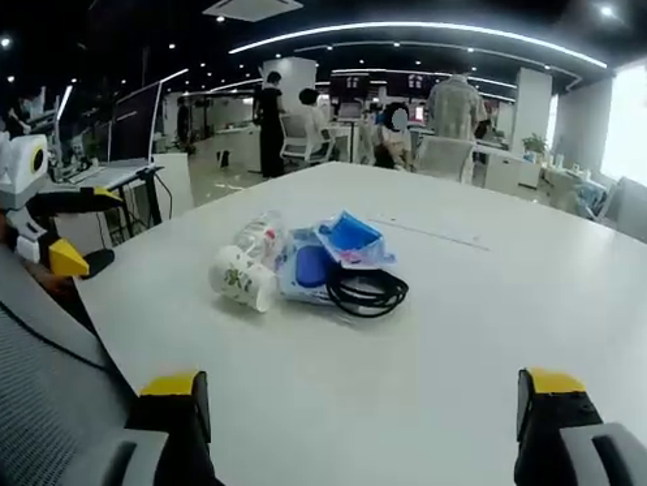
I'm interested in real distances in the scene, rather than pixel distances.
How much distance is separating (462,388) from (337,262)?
0.757 ft

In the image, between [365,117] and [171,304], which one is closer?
[171,304]

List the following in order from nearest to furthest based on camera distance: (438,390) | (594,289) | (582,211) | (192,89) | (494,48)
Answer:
(438,390)
(594,289)
(582,211)
(494,48)
(192,89)

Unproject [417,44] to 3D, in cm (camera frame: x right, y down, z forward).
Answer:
(169.2, -400.1, 421.0)

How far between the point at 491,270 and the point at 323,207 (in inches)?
17.10

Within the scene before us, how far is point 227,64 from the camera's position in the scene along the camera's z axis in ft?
16.988

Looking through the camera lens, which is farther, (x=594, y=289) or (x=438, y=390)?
(x=594, y=289)

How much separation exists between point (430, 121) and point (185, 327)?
2810 mm

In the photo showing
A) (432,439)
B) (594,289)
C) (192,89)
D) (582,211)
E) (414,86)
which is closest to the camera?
(432,439)

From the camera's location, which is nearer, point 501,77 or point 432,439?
point 432,439

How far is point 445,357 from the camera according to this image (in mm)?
267

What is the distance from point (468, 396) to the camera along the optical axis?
216 millimetres

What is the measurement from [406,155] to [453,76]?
1.010 metres

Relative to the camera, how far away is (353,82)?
3.307 metres

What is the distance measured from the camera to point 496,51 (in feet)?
10.599

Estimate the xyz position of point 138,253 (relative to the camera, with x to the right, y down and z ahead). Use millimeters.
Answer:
(-407, 17, 503)

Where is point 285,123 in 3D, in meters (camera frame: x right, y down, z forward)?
(-0.487, -1.444, 3.093)

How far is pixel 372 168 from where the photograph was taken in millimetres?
1167

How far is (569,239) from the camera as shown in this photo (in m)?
0.550

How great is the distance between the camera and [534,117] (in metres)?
3.700

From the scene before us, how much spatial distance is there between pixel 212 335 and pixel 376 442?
0.227 m

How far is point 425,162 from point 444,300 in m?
2.448

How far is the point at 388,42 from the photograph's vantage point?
4119mm
